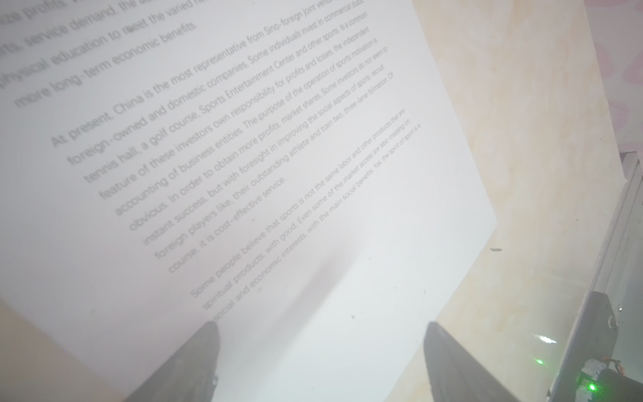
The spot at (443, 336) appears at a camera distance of 8.4 centimeters.
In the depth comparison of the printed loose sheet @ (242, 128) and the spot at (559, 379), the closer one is the printed loose sheet @ (242, 128).
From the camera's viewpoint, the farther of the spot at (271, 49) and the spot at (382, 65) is the spot at (382, 65).
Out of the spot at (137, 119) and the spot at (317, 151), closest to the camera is the spot at (137, 119).
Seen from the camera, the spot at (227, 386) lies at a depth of 10.2 centimeters.
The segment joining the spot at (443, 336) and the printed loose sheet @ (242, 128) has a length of 10.3 centimeters.
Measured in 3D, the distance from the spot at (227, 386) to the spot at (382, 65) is 15.9 centimeters.
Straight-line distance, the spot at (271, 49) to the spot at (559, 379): 36.1 centimeters.
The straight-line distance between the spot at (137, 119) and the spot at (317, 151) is 6.9 centimeters.
